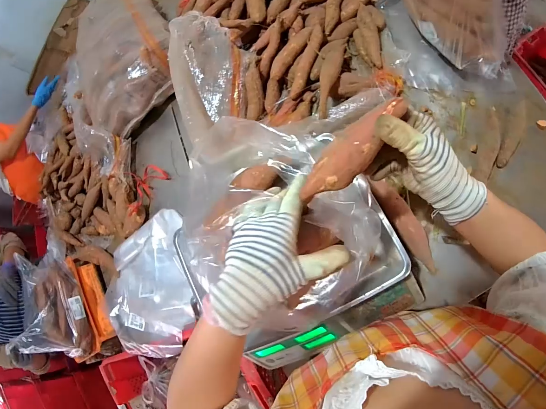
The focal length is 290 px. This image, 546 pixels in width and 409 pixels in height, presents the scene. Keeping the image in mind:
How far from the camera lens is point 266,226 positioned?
0.894 feet

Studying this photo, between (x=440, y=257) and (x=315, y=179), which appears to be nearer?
(x=315, y=179)

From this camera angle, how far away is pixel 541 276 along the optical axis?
0.193 metres

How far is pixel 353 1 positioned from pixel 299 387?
0.731 metres

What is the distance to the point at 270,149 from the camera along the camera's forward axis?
371 millimetres

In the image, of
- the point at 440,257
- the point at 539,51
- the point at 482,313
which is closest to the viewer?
the point at 482,313

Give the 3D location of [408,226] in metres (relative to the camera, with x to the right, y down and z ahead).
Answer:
(0.222, 0.038, 0.432)

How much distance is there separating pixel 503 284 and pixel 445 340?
0.119 meters

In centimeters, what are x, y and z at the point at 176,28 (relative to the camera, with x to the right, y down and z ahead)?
(-25.1, -42.6, 57.5)

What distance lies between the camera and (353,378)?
0.237m

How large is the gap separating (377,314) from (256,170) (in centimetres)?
30.2

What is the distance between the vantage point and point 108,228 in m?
0.727

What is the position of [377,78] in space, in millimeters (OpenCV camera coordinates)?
(191, -236, 469)

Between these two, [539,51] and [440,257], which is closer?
[440,257]

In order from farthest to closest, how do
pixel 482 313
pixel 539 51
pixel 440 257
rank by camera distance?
pixel 539 51 > pixel 440 257 > pixel 482 313

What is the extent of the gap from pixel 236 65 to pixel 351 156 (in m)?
0.435

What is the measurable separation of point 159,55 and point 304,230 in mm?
565

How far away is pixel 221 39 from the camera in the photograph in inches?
22.49

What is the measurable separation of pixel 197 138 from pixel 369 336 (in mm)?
426

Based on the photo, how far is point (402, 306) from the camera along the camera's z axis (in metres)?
0.420

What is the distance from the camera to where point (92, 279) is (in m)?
0.705

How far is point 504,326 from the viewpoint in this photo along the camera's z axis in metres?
0.174
